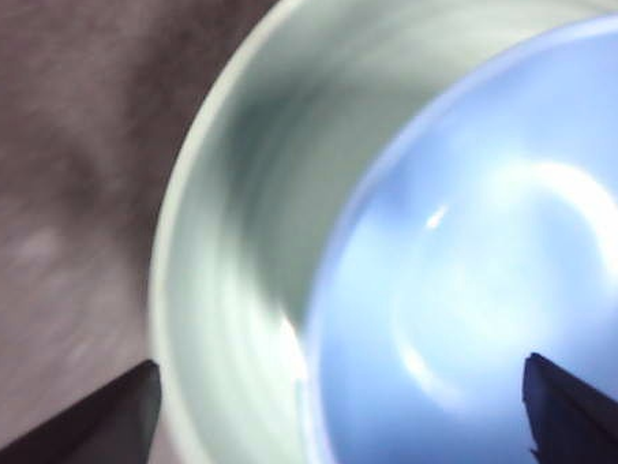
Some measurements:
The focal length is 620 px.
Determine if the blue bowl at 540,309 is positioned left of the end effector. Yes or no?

no

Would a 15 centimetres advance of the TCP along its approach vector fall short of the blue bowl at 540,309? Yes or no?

no

